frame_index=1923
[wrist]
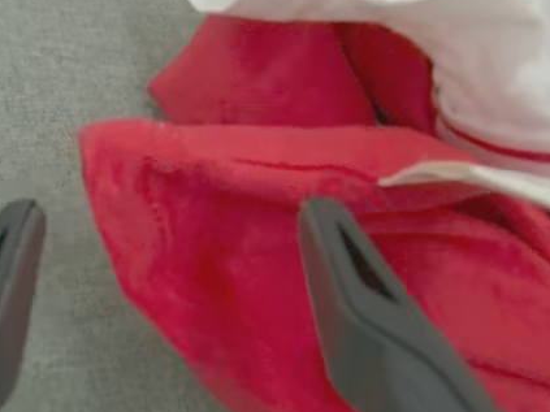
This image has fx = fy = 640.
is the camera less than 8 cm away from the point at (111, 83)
No.

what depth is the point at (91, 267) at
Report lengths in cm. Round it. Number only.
15

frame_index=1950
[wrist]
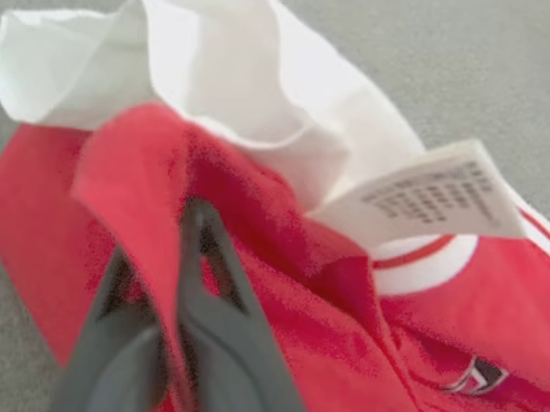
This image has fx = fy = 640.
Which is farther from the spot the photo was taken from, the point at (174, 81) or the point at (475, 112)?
point at (475, 112)

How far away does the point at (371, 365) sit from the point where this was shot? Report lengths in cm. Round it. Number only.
14

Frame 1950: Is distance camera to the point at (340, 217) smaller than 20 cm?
Yes.

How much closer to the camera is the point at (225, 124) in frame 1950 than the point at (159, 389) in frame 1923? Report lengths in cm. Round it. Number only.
4

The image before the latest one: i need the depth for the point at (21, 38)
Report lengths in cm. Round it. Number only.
18

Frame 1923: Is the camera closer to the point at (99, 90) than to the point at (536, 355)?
No.

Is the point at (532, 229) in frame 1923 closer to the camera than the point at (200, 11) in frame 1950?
No.

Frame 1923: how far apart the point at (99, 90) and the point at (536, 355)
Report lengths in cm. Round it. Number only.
12

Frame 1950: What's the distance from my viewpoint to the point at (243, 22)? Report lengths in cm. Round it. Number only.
11

